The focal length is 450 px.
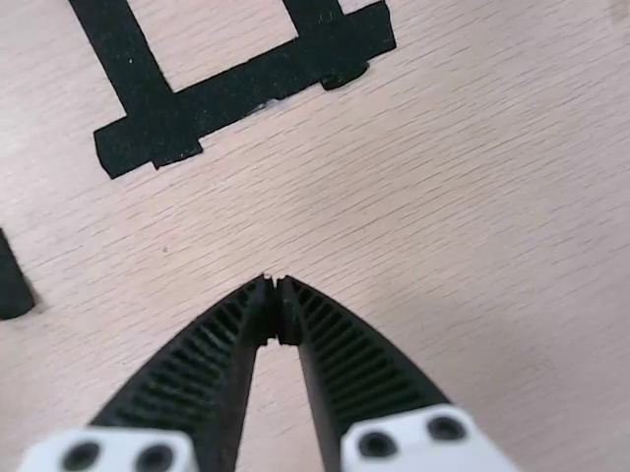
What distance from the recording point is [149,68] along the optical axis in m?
0.162

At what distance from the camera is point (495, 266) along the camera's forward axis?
168 mm

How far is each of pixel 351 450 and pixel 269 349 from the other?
9.6cm

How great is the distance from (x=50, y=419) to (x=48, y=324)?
0.035 meters

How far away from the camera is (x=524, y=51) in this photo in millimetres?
167

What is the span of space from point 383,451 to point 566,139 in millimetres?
143

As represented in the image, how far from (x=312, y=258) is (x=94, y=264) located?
0.079 metres

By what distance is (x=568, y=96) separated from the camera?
0.549 ft

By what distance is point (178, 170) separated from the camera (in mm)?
163

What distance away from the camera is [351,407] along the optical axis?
0.086m

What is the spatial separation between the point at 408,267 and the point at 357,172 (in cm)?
4.0

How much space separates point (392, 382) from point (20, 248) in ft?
0.471

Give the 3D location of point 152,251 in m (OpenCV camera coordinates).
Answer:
(-0.057, 0.008, 0.164)

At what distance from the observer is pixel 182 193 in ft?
0.537

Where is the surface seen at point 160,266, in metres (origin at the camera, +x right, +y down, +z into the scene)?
(-0.054, 0.014, 0.164)

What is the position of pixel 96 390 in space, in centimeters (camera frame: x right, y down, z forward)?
(-7.8, 6.0, 16.5)

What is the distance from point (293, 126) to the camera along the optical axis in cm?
16.4

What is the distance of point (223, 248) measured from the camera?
0.540 ft
